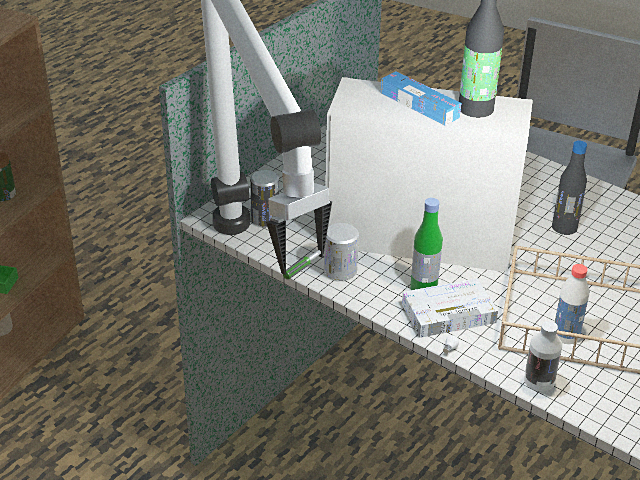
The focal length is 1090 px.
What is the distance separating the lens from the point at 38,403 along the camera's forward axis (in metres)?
3.264

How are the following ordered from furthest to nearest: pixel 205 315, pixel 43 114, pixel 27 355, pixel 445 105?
1. pixel 27 355
2. pixel 43 114
3. pixel 205 315
4. pixel 445 105

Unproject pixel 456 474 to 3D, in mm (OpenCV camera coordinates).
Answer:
(385, 661, 3072)

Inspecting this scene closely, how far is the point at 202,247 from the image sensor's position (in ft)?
8.808

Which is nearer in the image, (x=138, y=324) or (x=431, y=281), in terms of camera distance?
(x=431, y=281)

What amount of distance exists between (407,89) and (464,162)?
196 mm

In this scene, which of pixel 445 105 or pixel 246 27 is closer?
pixel 246 27

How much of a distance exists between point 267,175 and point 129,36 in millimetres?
2883

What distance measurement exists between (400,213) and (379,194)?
0.065 metres

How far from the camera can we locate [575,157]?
7.979 ft

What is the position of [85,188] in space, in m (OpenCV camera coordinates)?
(-0.894, -0.196, 4.157)

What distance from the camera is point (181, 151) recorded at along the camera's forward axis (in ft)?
8.103

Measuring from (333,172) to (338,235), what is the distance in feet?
0.456

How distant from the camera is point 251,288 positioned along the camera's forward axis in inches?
115.96

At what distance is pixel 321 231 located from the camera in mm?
2035

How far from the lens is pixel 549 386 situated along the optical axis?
2.133 m

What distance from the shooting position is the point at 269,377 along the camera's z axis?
3224mm
